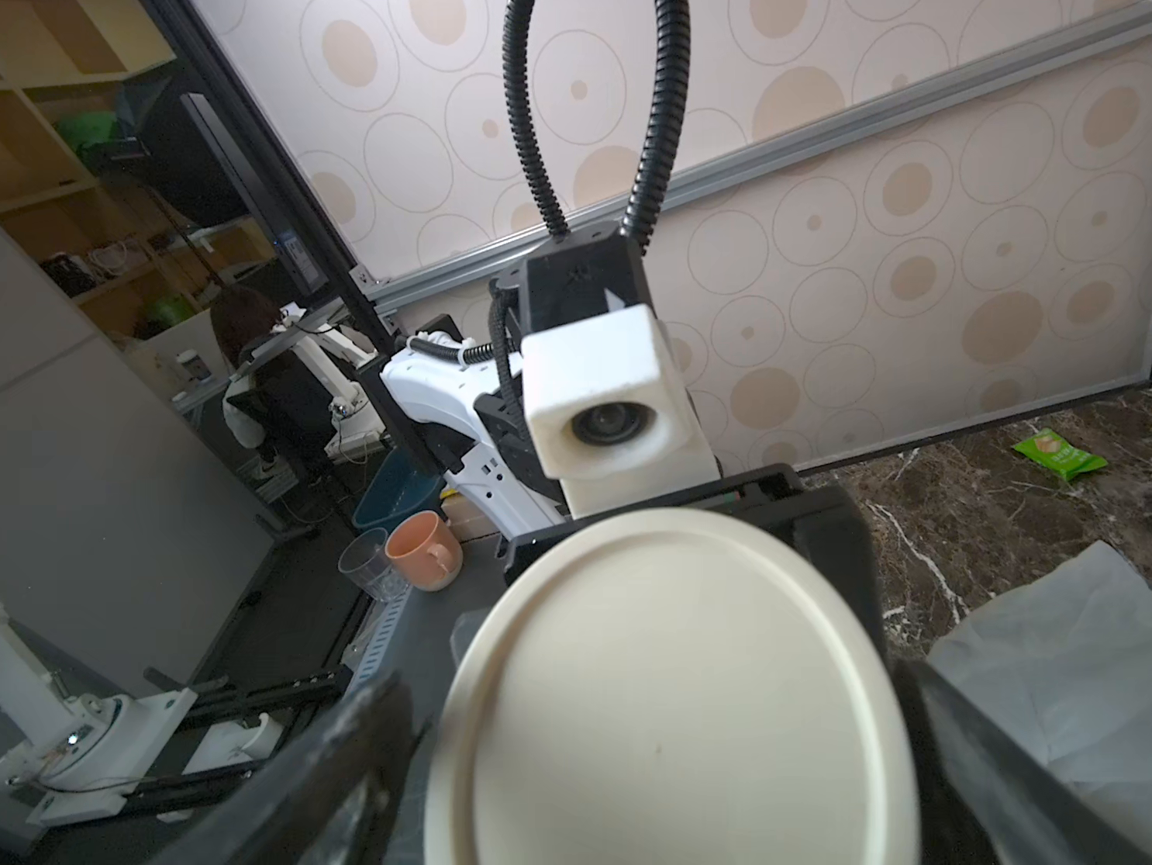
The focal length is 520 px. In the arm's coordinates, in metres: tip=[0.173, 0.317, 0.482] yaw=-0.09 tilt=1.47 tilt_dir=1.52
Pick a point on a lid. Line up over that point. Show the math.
Lid: at (674, 700)
Spot straight below the gripper: (653, 694)
Error right in the image ~ 0.008 m
Error up in the image ~ -0.008 m
Image right, in the arm's axes = (cos(yaw), sin(yaw)) = (cos(-0.09), sin(-0.09)) = (0.996, -0.090)
Image up, in the arm's axes = (-sin(yaw), cos(yaw)) = (0.090, 0.996)
Move = error right * image right + error up * image up = 0.008 * (0.996, -0.090) + (-0.008) * (0.090, 0.996) = (0.007, -0.009) m
Goal = tip + move = (0.173, 0.317) + (0.007, -0.009) = (0.180, 0.308) m
Distance to move = sqrt(0.007**2 + (-0.009)**2) = 0.011 m
Lined up already (within 0.02 m)? 0.011 < 0.02, so yes
